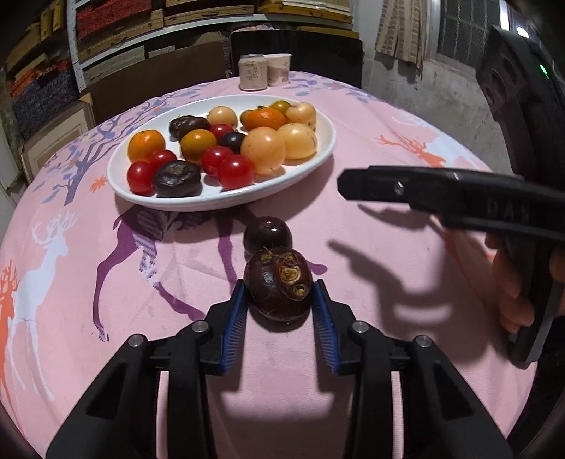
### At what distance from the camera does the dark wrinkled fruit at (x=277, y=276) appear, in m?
0.107 meters

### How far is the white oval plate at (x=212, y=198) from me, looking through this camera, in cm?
13.3 centimeters

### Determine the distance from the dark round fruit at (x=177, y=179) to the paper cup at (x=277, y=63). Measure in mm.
439 millimeters

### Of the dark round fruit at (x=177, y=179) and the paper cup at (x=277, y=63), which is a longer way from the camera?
the paper cup

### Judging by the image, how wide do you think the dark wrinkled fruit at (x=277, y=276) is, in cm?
3.5 centimeters

